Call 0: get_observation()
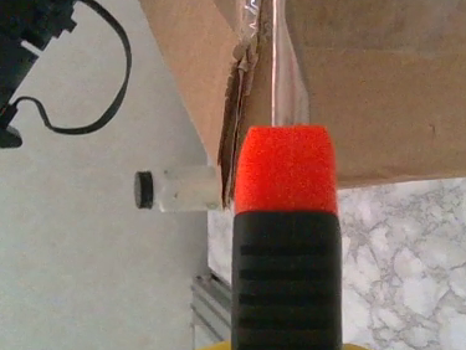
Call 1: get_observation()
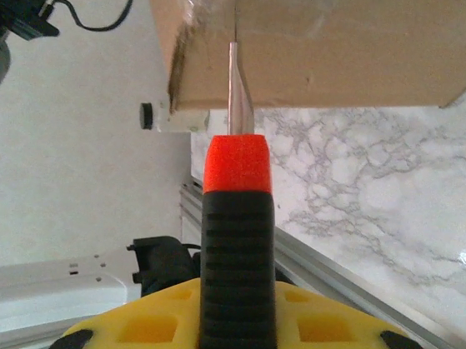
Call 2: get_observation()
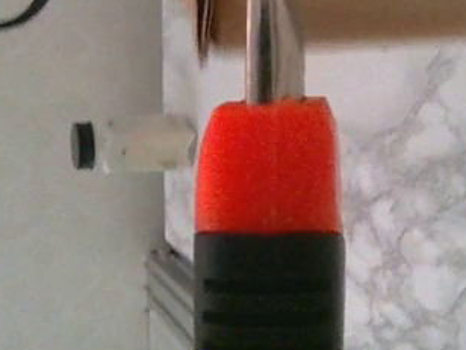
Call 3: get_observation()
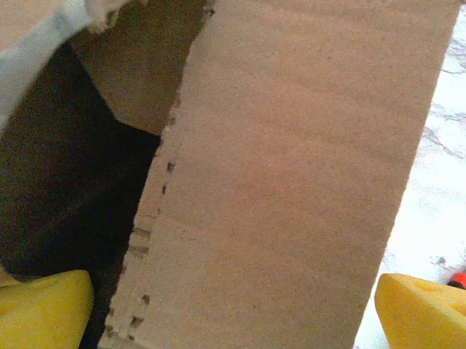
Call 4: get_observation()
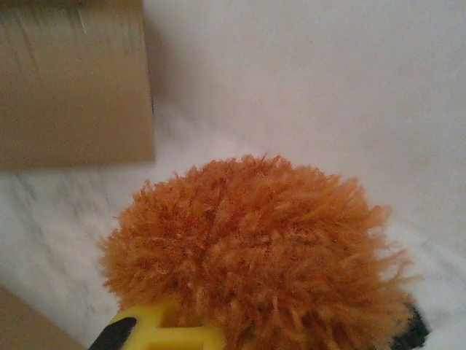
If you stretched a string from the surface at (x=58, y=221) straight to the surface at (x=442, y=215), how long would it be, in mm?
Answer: Roughly 538 mm.
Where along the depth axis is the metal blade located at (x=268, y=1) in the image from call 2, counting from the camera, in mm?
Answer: Roughly 65 mm.
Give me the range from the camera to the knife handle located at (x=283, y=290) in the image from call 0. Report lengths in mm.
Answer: Roughly 64 mm.
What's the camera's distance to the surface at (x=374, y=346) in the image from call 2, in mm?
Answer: Roughly 327 mm.
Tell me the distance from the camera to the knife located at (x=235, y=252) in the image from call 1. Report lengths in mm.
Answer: Roughly 63 mm.
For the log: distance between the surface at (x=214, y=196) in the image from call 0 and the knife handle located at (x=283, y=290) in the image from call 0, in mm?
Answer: Roughly 504 mm.
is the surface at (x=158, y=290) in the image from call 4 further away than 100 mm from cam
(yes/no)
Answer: No.
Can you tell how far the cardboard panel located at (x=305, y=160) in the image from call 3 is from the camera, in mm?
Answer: Roughly 82 mm.
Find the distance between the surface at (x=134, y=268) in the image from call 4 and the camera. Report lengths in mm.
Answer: Roughly 72 mm.
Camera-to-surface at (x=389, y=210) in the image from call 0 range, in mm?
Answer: Roughly 309 mm.
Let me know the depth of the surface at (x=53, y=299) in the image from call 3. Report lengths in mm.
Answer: Roughly 76 mm.
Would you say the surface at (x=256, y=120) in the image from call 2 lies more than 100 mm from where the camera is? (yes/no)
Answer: No.
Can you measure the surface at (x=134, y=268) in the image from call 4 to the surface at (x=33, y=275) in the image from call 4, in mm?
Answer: Roughly 357 mm.
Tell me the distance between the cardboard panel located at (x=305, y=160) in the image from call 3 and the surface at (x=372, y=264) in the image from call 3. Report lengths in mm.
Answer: Roughly 34 mm.
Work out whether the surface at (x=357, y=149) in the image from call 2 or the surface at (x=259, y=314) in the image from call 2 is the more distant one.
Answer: The surface at (x=357, y=149) in the image from call 2.
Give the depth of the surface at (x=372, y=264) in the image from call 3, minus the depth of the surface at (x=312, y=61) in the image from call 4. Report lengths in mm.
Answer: -237 mm.
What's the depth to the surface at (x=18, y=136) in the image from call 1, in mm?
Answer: Roughly 574 mm.
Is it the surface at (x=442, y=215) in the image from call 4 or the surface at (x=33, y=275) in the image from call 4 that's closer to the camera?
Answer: The surface at (x=33, y=275) in the image from call 4.
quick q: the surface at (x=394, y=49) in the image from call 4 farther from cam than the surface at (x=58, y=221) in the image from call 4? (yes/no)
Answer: No.
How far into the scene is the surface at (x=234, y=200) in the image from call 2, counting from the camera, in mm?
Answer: Roughly 64 mm.
